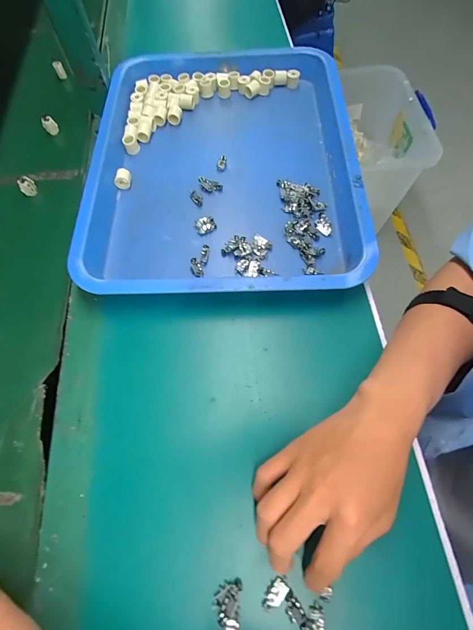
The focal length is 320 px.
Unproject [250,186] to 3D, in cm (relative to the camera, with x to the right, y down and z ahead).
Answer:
(1.9, -17.4, 43.7)

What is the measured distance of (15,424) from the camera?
0.327 m

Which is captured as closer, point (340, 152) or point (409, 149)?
point (340, 152)

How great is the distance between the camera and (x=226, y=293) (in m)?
0.339

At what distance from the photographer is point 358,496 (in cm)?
23.3

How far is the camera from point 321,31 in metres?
1.189

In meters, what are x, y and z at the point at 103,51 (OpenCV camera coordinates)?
(-0.251, -0.497, 0.609)

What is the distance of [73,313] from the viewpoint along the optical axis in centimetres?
37.6

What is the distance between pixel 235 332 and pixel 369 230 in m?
0.191

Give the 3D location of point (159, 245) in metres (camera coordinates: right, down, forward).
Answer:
(-0.095, -0.087, 0.402)

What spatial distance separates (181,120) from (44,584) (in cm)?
57.6

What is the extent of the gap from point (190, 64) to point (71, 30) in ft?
0.575

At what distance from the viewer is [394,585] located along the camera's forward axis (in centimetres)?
33.3

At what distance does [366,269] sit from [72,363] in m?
0.333

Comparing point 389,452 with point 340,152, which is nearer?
point 389,452

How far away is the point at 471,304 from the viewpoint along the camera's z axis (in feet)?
1.069

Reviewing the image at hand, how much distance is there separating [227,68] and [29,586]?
0.691m

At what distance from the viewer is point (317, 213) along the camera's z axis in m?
0.412

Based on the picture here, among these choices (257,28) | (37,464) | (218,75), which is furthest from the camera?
(257,28)

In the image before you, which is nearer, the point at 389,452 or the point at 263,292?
the point at 389,452

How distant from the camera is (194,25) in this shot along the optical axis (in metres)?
1.086

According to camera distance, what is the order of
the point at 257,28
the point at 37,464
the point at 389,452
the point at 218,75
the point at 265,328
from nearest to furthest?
1. the point at 389,452
2. the point at 37,464
3. the point at 265,328
4. the point at 218,75
5. the point at 257,28

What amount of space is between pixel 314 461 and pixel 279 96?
0.545 meters
